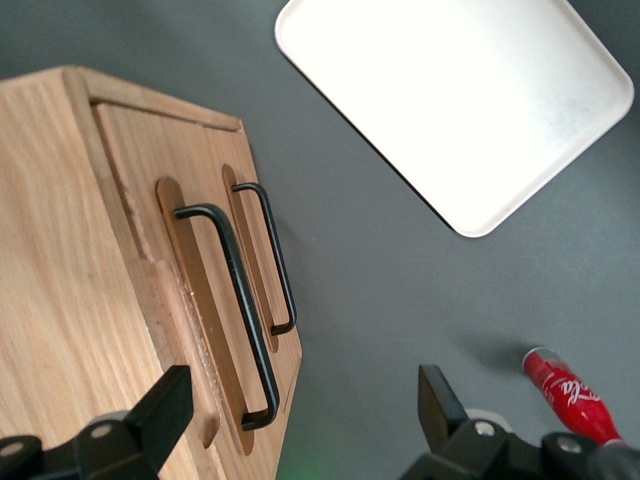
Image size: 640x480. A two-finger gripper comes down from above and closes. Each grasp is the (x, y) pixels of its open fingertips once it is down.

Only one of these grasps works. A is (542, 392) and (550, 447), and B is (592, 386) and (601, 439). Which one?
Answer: B

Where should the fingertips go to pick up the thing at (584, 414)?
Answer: [[557, 425], [619, 410]]

